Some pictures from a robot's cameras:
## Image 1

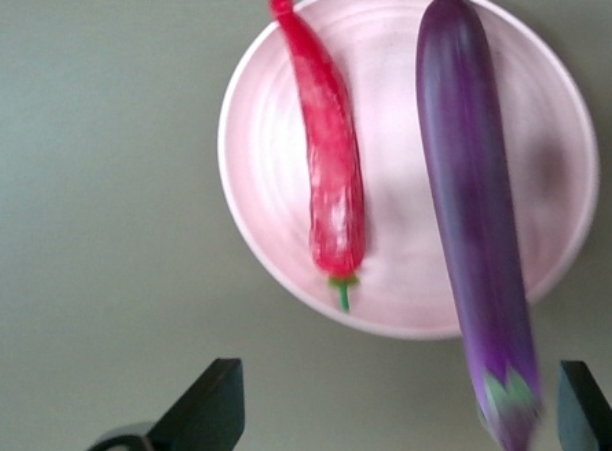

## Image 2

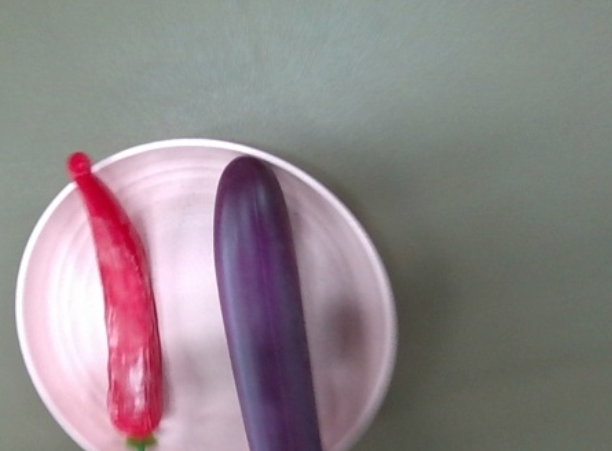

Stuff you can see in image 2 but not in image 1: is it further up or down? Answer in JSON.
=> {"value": "up"}
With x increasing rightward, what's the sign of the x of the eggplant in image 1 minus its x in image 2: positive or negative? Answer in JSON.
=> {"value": "positive"}
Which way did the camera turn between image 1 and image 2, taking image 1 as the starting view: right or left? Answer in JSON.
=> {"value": "right"}
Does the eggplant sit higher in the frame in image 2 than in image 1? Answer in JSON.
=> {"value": "no"}
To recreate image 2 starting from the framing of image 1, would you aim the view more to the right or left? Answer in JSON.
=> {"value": "right"}
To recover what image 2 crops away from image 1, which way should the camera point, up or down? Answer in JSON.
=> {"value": "down"}
